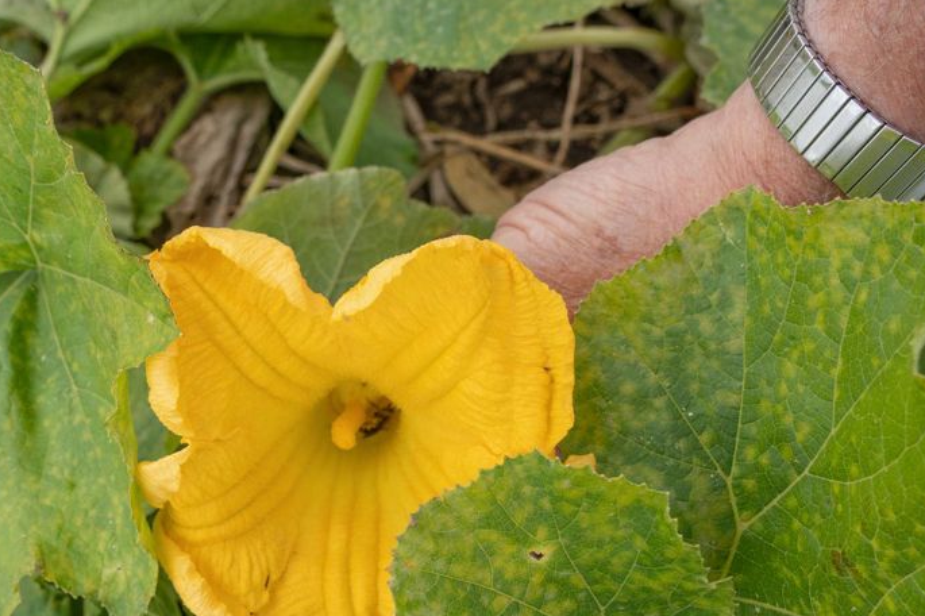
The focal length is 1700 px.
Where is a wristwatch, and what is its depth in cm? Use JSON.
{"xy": [867, 131], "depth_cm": 46.5}
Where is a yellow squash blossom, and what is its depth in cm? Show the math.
Pixel: (334, 426)
Opposite edges: (174, 585), (507, 253)
Size in pixels = √((507 − 174)² + (585 − 253)²) = 470 px
Real size ≈ 12.1 cm
Distance = focal length × real size / size in pixels = 1700 × 12.1 / 470 = 43.8 cm
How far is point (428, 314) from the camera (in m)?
0.421
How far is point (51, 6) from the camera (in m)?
0.625
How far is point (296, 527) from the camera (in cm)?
46.6
